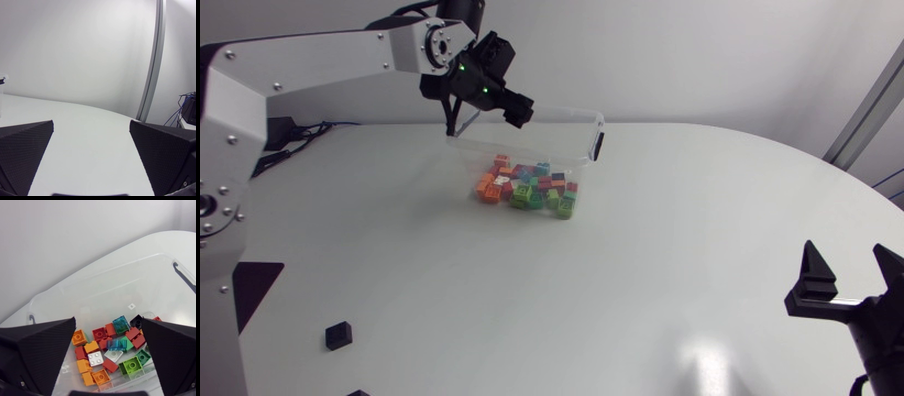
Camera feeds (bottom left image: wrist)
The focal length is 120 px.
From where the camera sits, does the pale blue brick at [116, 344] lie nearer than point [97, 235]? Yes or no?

yes

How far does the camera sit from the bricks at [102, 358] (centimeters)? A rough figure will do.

From the lens, the bricks at [102, 358] is about 26 centimeters away.

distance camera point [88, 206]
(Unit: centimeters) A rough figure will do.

Point [88, 206] sits 35 centimeters from the camera.

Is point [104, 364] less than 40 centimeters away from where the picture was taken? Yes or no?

yes

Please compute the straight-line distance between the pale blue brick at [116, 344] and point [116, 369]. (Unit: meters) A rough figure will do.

Straight-line distance, the pale blue brick at [116, 344] to point [116, 369]: 0.06 meters.

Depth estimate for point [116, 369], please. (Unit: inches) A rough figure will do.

Measured from the camera, point [116, 369] is 10 inches away.

